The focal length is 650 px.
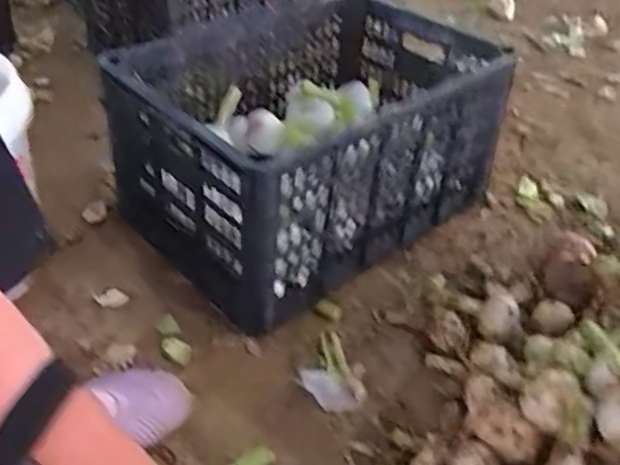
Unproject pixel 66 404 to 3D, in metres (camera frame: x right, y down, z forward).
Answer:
(-0.123, 0.087, 0.327)

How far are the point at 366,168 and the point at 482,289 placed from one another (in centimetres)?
21.0

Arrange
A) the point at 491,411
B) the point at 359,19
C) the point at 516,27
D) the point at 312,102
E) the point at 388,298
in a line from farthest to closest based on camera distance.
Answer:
the point at 516,27 > the point at 359,19 > the point at 312,102 > the point at 388,298 > the point at 491,411

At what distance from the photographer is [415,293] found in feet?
2.619

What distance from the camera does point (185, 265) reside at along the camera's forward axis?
2.587 feet

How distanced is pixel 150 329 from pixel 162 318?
19 mm

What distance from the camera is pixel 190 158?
0.670 meters

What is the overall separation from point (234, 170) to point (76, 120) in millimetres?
606

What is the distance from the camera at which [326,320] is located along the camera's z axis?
75.8 cm

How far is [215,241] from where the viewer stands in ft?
2.346

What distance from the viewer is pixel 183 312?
0.751 m

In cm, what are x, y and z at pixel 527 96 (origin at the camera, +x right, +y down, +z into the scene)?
(43.6, -27.3, 133.0)

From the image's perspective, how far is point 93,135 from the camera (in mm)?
1066

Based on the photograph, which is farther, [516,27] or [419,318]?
[516,27]

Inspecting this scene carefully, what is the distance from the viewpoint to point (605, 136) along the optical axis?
3.836 feet

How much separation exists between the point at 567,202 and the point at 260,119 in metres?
0.481

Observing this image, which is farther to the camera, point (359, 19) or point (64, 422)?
point (359, 19)

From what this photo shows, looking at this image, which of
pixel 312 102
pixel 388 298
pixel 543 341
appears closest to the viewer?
pixel 543 341

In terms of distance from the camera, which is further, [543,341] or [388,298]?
[388,298]

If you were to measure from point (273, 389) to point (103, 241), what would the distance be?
33.5cm

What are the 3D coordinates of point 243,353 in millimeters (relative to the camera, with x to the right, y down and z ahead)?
(-72, 131, 708)

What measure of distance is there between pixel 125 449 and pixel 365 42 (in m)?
0.813

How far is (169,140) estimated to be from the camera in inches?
27.06
